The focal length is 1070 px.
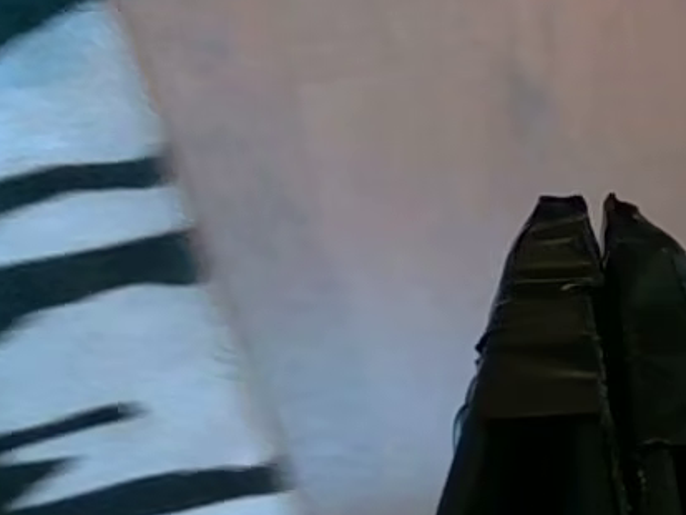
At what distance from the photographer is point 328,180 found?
695mm

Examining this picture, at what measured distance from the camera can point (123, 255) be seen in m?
0.710

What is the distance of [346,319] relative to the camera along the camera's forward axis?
29.25 inches

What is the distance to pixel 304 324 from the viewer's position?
0.743 metres

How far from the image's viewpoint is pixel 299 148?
68.5 centimetres

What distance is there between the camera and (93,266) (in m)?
0.713

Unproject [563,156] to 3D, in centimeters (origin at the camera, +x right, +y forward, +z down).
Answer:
(14.7, 69.4, -6.6)

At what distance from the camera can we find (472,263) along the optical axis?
0.728 meters

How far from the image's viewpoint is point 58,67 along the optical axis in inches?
25.76

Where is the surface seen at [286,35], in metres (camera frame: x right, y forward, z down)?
(-0.031, 0.652, -0.132)

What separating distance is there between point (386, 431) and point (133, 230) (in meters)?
0.234

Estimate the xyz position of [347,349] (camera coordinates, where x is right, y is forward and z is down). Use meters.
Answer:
(0.006, 0.754, 0.065)

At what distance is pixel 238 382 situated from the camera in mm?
758
